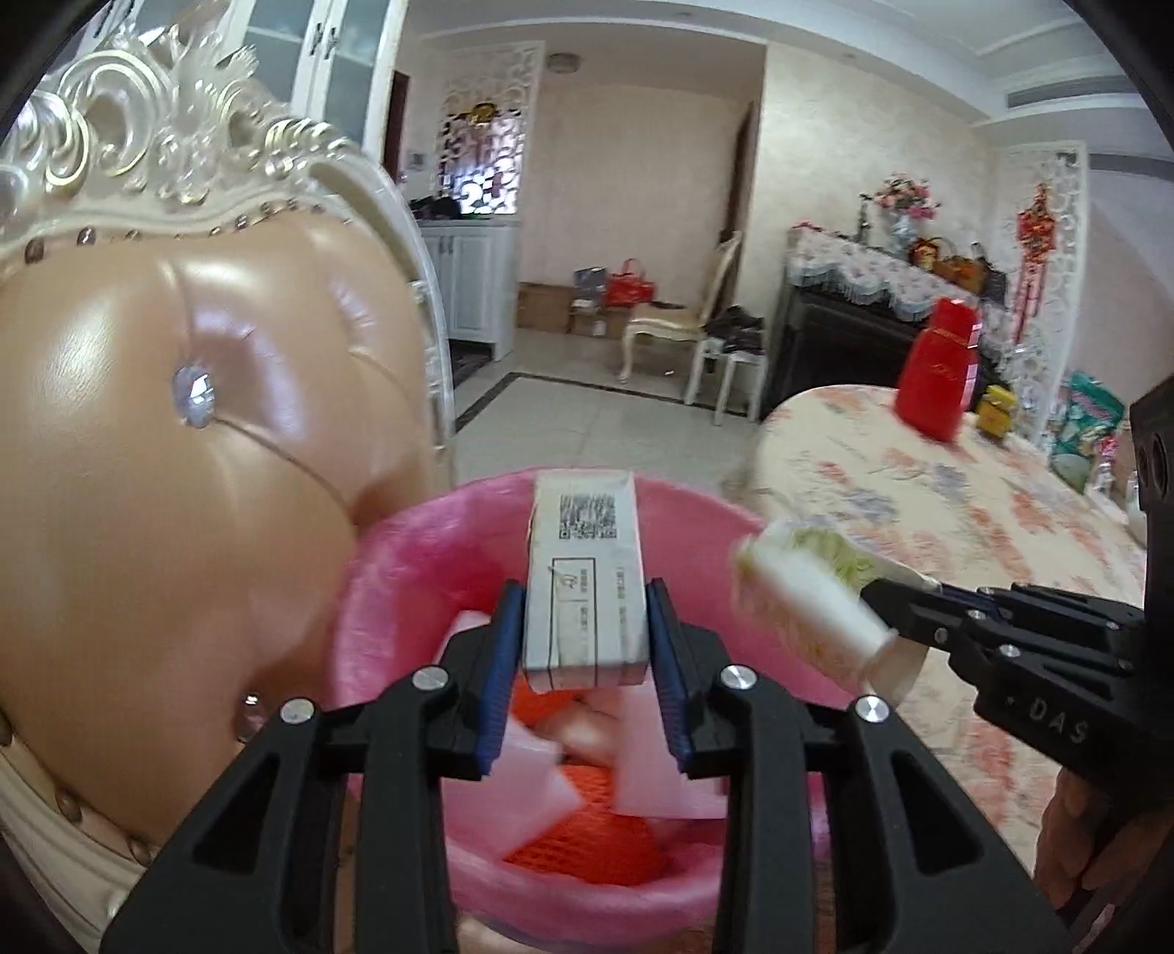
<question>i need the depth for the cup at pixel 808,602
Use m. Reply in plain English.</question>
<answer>Measured from the camera, the cup at pixel 808,602 is 0.13m away.</answer>
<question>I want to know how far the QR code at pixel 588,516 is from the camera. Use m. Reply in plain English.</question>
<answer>Judging by eye, the QR code at pixel 588,516 is 0.13m from the camera.</answer>
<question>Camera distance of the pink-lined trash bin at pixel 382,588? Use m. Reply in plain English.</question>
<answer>The camera is separated from the pink-lined trash bin at pixel 382,588 by 0.18m.</answer>
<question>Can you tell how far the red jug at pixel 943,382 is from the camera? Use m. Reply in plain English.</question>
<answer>Along the camera's viewing axis, the red jug at pixel 943,382 is 0.54m out.</answer>
